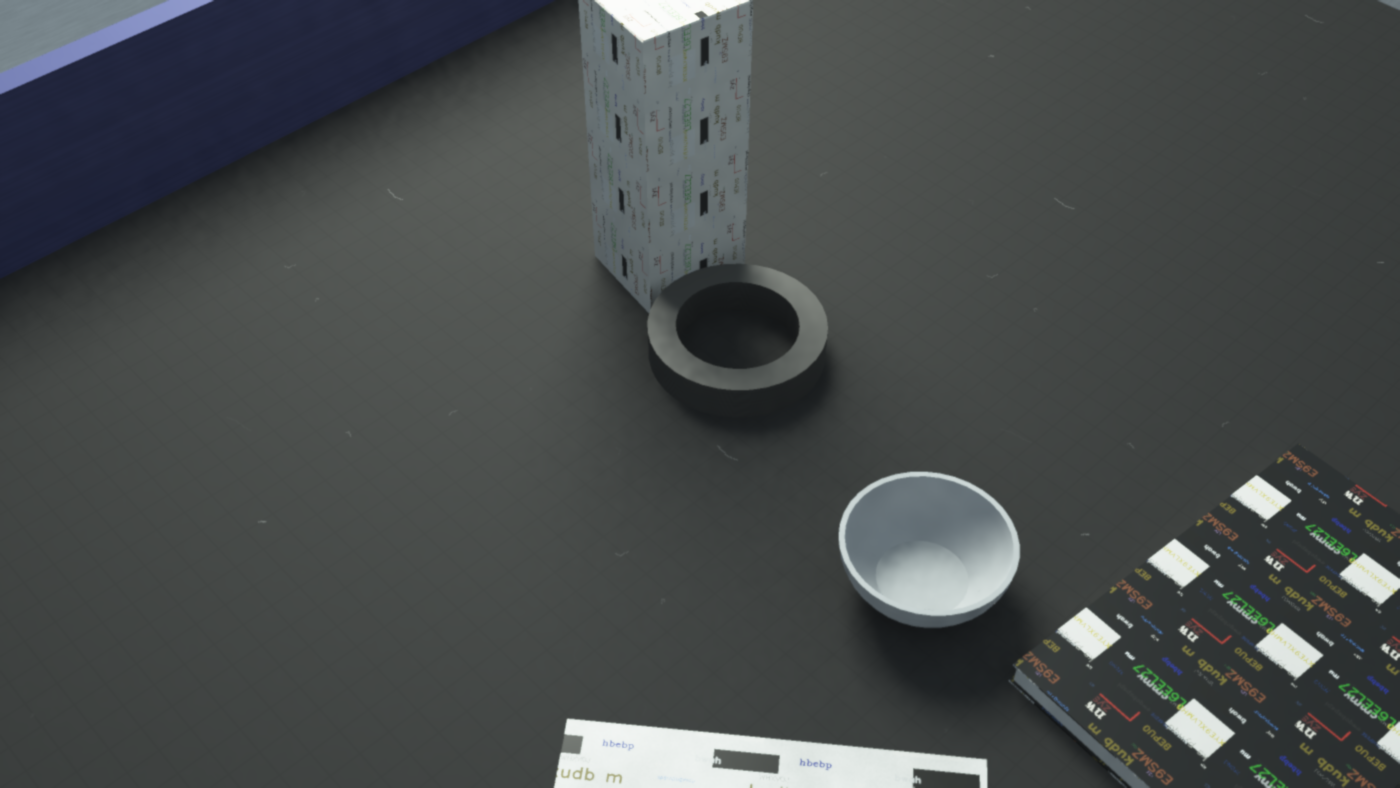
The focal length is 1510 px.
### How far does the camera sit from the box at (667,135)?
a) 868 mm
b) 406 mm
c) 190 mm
a)

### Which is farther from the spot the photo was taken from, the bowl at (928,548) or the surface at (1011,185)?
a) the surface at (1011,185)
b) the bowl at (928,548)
a)

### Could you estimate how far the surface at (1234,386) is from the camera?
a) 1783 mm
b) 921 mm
b)

